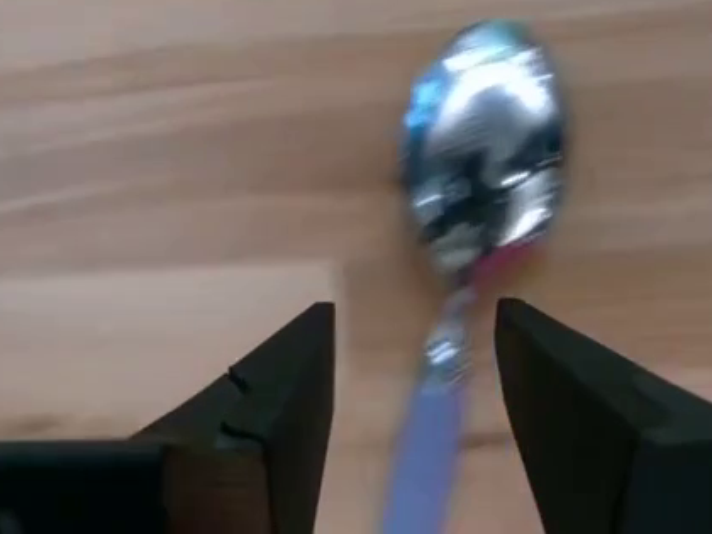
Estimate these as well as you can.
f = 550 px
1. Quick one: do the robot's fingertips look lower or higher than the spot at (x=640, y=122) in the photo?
lower
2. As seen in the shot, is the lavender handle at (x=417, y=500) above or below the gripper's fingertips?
below
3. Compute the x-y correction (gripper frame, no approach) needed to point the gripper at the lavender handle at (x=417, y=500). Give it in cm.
right: 0.4 cm, down: 6.5 cm
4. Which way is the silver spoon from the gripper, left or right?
right
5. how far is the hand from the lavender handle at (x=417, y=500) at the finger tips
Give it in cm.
6.7 cm
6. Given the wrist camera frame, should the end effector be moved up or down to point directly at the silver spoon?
up
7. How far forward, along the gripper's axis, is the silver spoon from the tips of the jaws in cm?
2.2 cm
